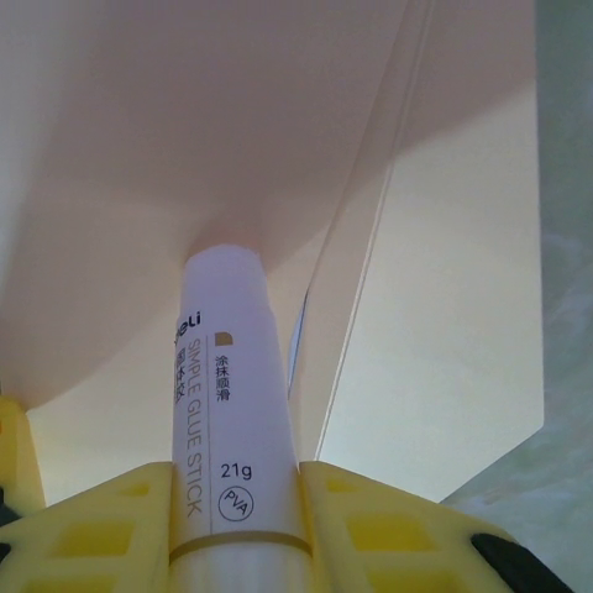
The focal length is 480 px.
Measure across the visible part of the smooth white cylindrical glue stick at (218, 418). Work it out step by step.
Real size ≈ 2.2 cm
Opposite edges: (174, 418), (289, 418)
Size in the image = 289 - 174 = 115 px
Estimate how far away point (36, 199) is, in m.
0.13
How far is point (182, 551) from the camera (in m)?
0.07
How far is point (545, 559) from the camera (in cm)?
21.9
